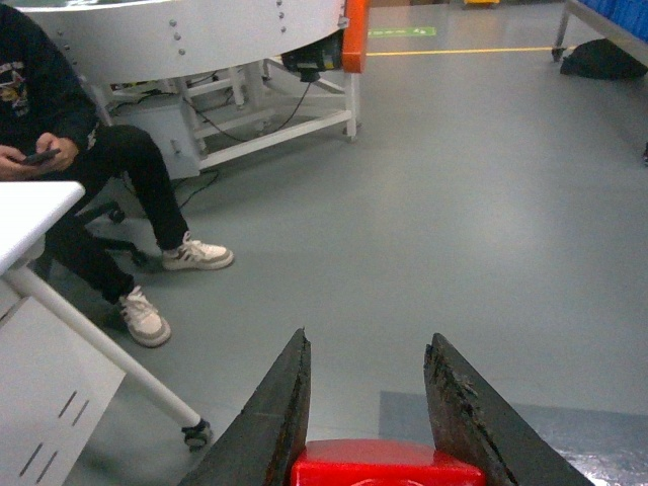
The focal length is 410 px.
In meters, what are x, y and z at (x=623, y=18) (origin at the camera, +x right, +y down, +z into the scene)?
(1.556, -1.249, 2.141)

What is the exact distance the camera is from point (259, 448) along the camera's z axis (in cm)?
6.4

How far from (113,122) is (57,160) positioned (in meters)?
0.646

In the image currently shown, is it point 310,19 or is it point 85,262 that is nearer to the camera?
point 85,262

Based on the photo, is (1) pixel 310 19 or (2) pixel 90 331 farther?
(1) pixel 310 19

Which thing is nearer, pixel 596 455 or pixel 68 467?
pixel 68 467

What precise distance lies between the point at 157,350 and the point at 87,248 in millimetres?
383

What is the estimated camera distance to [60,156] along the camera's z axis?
39.56 inches

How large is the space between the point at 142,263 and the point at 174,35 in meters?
0.850

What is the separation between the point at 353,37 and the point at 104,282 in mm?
1399

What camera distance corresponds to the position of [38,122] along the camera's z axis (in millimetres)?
1201

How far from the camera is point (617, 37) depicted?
2127 millimetres

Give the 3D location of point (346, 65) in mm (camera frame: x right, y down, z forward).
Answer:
(74, -840, 1802)

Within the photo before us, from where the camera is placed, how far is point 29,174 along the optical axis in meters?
0.983

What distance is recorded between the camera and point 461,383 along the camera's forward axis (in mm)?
79

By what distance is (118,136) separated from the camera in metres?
1.229

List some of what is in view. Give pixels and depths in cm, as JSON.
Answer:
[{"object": "red block", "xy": [384, 466], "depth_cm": 6.7}]

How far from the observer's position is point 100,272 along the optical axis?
125.1cm
